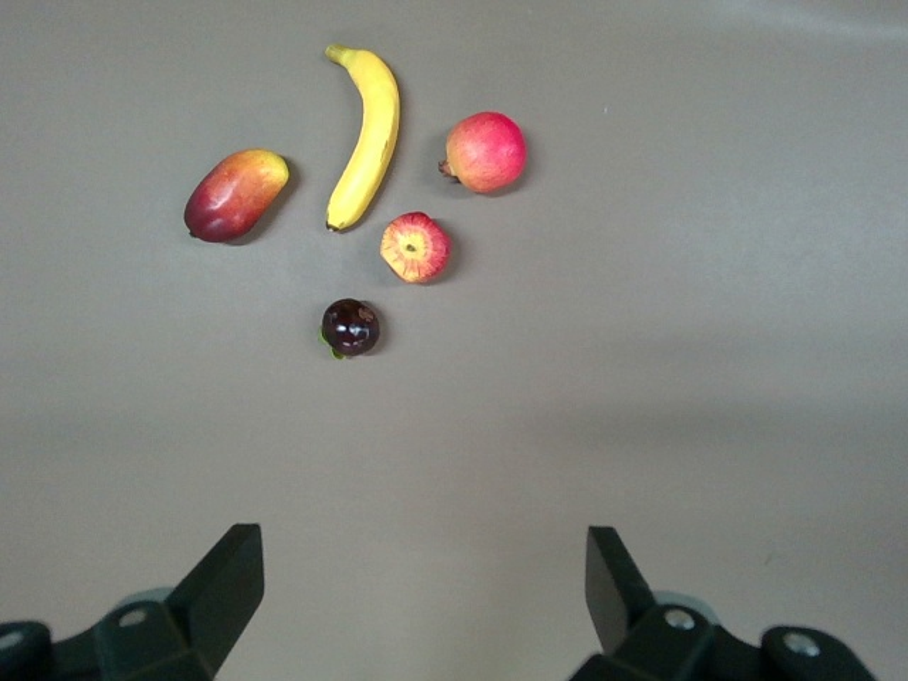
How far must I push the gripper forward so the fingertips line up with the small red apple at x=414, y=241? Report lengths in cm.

About 38cm.

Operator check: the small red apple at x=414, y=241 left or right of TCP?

Left.

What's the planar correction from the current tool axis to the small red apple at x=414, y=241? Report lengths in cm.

Left 3cm and up 13cm.

